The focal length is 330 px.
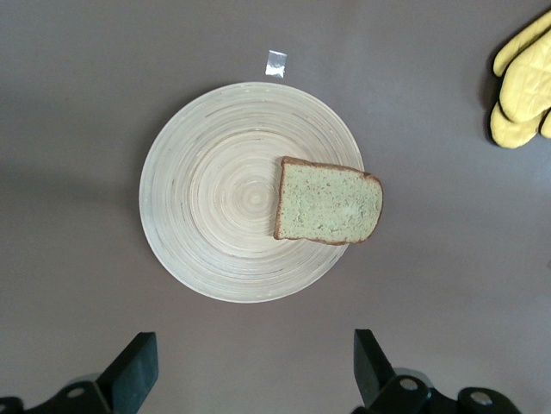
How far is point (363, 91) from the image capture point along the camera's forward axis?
464mm

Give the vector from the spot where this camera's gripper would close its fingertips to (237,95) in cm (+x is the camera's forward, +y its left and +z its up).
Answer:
(22.5, 3.8, 19.7)

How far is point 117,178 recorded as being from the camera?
423mm

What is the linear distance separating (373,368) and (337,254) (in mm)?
382

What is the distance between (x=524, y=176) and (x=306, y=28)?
18.25 inches

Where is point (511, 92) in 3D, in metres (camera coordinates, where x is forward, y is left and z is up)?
(0.482, -0.340, 0.172)

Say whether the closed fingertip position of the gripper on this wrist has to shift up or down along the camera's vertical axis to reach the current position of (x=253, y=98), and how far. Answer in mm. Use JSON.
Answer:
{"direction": "up", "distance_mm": 196}

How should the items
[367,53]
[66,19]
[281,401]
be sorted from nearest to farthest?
1. [66,19]
2. [367,53]
3. [281,401]

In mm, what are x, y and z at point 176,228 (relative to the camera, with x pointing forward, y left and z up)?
(438, 134, -24)

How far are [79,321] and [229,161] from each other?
0.312 m

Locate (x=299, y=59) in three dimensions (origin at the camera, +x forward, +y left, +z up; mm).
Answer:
(430, -27, 196)

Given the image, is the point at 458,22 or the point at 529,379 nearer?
the point at 458,22

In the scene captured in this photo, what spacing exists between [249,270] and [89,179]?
0.795 ft

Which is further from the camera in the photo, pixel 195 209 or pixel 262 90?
pixel 195 209

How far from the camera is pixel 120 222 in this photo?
44.3 cm

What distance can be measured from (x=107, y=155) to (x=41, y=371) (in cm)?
33.4

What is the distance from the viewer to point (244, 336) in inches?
21.69

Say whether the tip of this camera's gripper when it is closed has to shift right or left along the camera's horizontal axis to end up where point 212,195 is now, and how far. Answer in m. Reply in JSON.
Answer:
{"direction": "left", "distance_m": 0.079}

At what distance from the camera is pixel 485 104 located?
0.516 meters

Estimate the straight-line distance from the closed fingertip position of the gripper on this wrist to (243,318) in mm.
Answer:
394

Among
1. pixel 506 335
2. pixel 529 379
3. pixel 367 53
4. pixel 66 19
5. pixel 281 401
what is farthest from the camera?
pixel 529 379

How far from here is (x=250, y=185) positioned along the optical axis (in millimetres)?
460

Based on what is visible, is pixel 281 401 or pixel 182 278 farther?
pixel 281 401

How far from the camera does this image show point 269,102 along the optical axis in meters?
0.406

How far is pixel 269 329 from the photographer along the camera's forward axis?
558mm

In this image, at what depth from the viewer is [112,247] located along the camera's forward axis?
450 millimetres

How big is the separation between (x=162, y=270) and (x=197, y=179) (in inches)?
5.81
